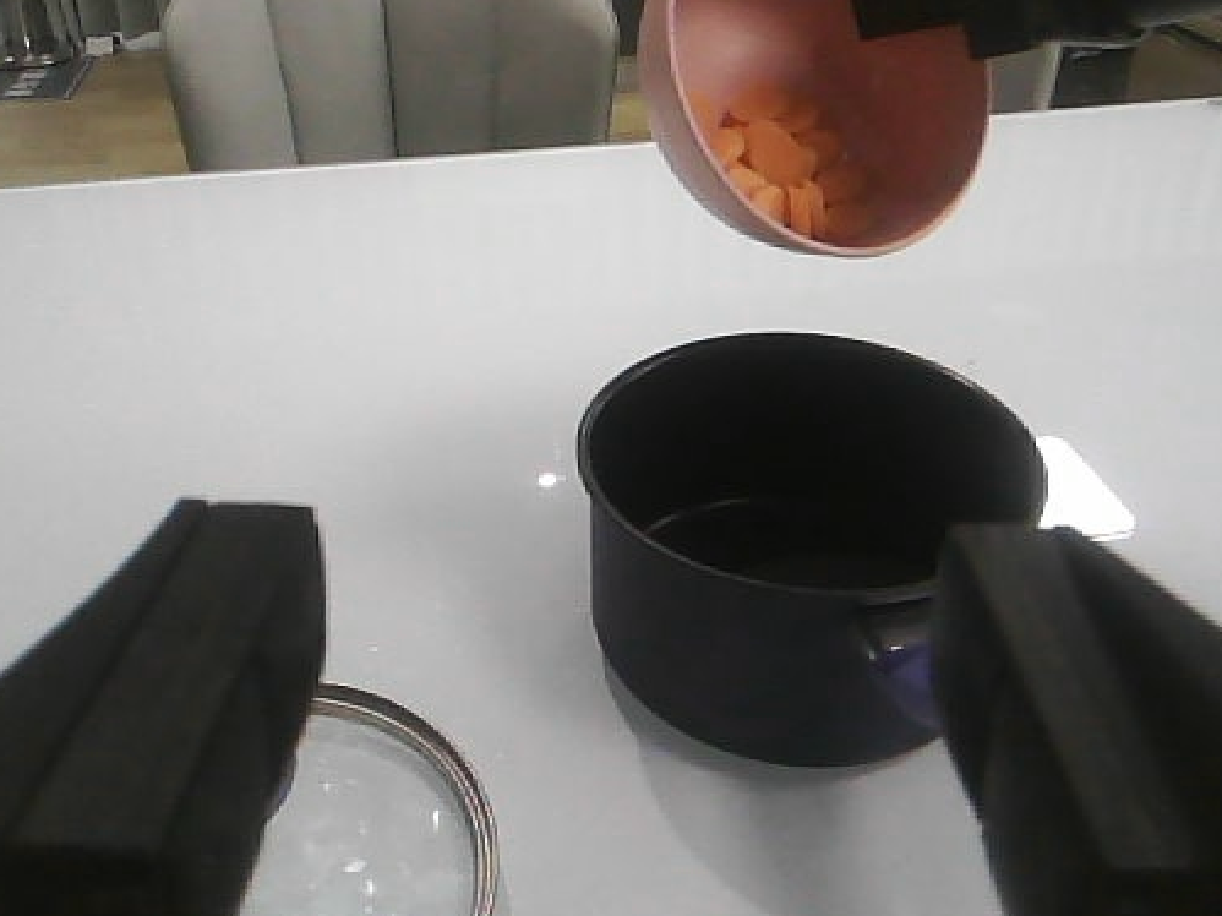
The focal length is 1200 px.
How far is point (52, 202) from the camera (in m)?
0.872
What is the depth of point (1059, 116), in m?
1.054
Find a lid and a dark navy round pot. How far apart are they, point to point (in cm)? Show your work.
Lid: pixel (378, 843), depth ≈ 39.7 cm
Dark navy round pot: pixel (782, 481), depth ≈ 54.6 cm
Offset across the image ≈ 18.0 cm
Depth offset = 54.6 - 39.7 = 14.9 cm
Straight-line distance = √(offset across the image² + depth offset²) = √(18.0² + 14.9²) = 23.4 cm
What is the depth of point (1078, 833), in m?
0.079
